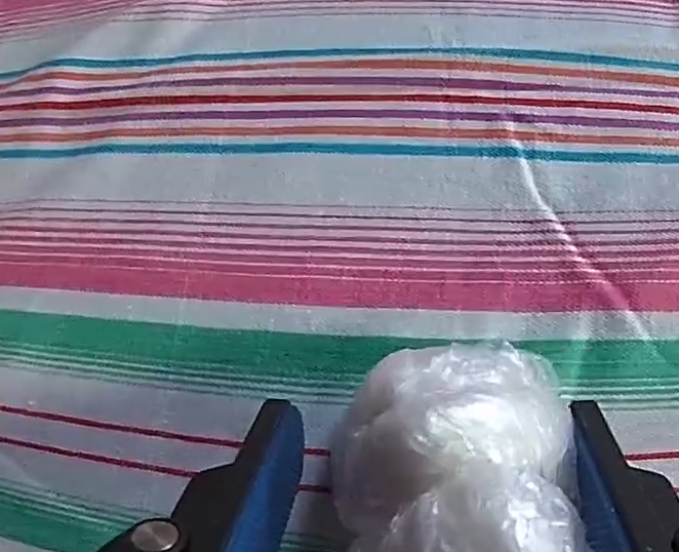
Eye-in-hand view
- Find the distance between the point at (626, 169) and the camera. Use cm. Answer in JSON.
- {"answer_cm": 14.2}
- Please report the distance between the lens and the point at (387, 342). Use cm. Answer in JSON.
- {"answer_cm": 13.7}
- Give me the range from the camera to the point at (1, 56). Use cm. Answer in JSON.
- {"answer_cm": 18.9}
